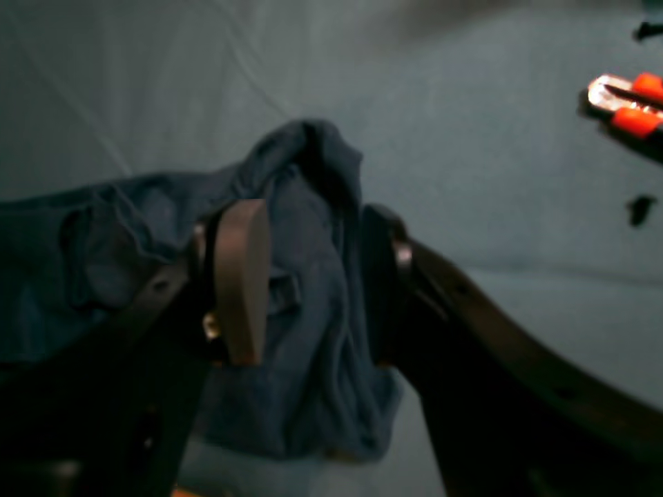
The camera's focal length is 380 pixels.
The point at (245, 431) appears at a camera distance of 22 centimetres.
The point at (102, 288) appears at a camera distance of 23 centimetres.
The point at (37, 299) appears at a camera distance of 25 centimetres.
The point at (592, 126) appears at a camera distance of 22 centimetres.
